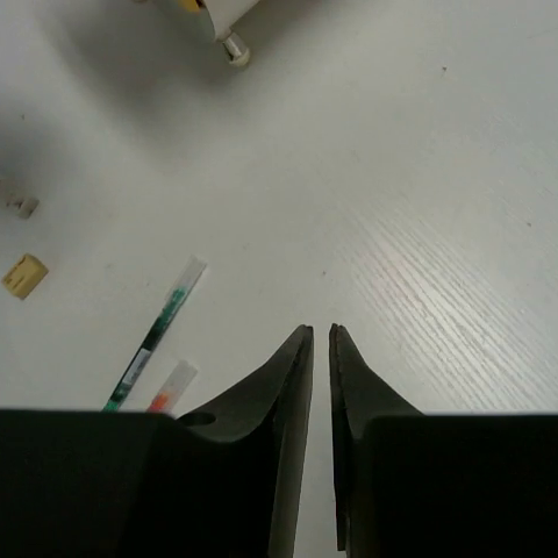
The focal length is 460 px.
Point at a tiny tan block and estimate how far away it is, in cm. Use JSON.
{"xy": [27, 273], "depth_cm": 38.9}
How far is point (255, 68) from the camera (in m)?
0.417
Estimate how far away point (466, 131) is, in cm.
36.7
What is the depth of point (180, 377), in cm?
35.2
